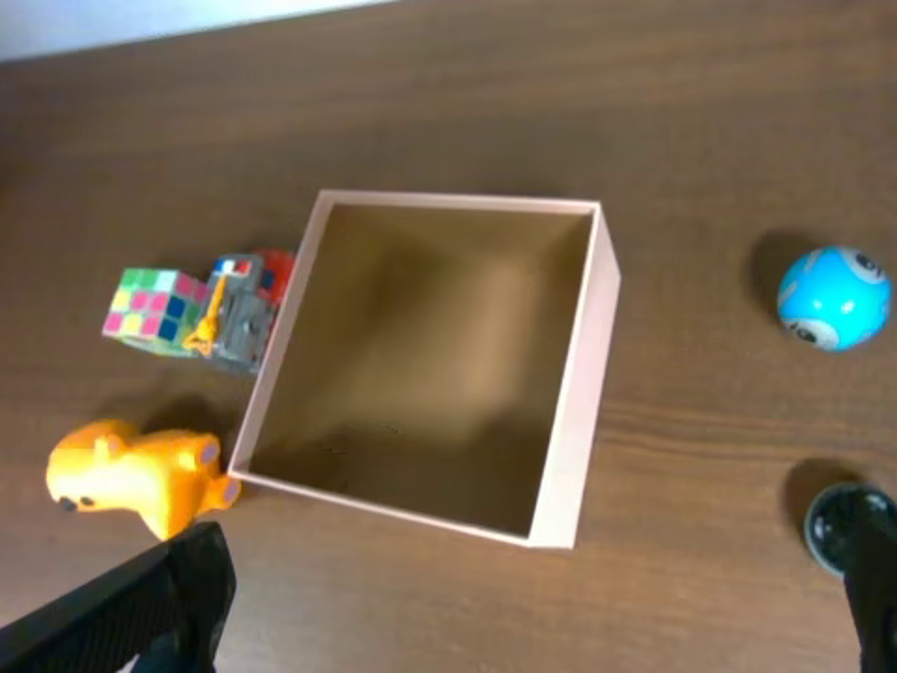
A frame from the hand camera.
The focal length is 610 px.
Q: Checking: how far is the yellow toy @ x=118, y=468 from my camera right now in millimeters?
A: 416
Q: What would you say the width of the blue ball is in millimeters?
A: 59
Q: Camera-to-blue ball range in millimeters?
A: 333
